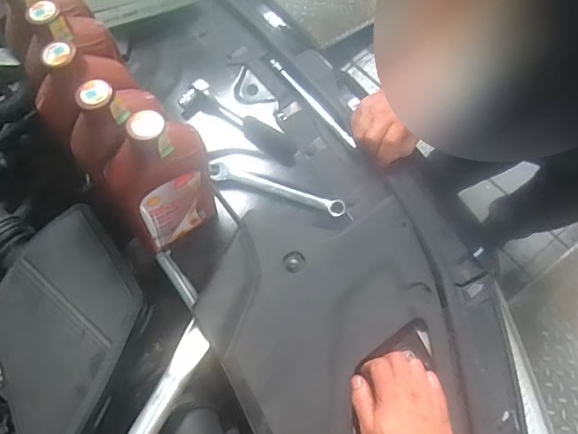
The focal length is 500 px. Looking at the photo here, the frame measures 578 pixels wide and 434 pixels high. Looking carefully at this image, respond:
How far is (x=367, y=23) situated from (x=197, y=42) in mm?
1172

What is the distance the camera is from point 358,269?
67.7 cm

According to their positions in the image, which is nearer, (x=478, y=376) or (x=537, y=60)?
(x=478, y=376)

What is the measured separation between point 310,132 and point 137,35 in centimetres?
35.4

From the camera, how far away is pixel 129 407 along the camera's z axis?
65.8cm

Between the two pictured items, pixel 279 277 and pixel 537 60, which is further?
pixel 537 60

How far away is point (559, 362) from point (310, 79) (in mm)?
1032

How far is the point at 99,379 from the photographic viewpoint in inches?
24.02

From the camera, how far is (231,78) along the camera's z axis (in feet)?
2.633

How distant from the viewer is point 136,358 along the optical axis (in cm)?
67.4

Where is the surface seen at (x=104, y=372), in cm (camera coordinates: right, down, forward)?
(-22.7, 19.1, 61.6)

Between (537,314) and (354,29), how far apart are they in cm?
115.0

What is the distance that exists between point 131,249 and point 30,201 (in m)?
0.452

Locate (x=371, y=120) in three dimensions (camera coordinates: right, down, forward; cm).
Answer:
(12.0, -13.9, 72.2)

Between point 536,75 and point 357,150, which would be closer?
point 357,150

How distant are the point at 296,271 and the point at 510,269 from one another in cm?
113.2

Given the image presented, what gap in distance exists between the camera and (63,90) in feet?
1.842

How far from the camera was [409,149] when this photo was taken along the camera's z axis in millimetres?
736

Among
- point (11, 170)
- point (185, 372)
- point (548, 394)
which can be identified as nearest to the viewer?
point (185, 372)

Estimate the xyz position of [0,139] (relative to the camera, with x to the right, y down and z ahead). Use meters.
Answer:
(-0.574, -0.155, 0.996)

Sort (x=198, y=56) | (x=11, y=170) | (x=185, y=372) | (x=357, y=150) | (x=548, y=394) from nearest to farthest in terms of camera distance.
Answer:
(x=185, y=372) < (x=357, y=150) < (x=198, y=56) < (x=11, y=170) < (x=548, y=394)

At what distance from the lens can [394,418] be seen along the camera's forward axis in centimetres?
56.4

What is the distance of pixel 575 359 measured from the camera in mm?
1318
